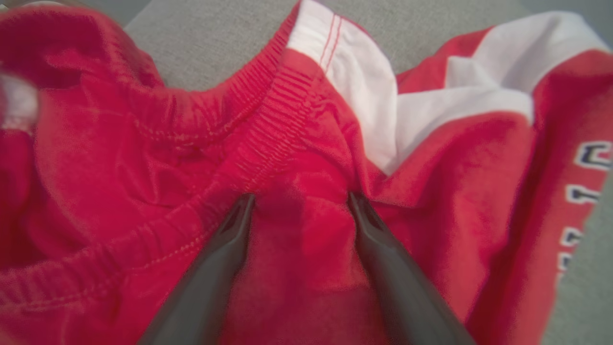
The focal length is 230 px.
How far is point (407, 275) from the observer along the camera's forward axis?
0.212 ft

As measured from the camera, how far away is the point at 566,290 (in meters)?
0.094

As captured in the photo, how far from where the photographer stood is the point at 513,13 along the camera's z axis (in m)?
0.131

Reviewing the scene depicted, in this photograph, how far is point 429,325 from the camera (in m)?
0.054
